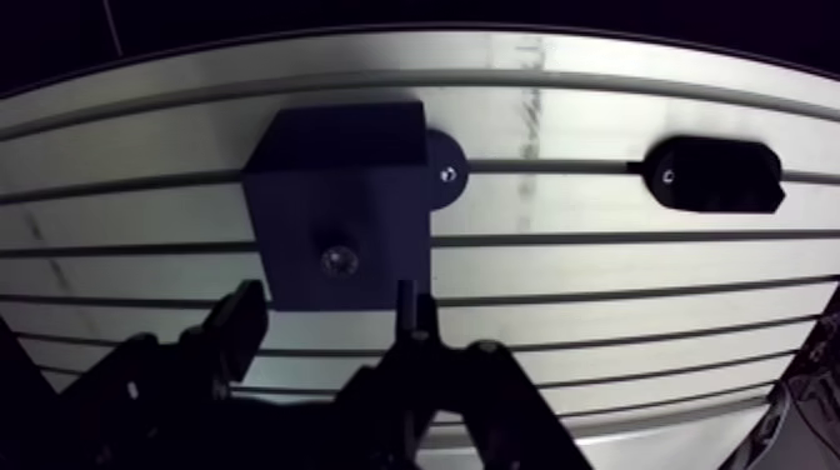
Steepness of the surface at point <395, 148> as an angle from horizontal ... 89°
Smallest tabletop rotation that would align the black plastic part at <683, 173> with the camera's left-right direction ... 4°
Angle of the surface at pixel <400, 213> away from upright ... 88°
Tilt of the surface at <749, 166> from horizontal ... 67°
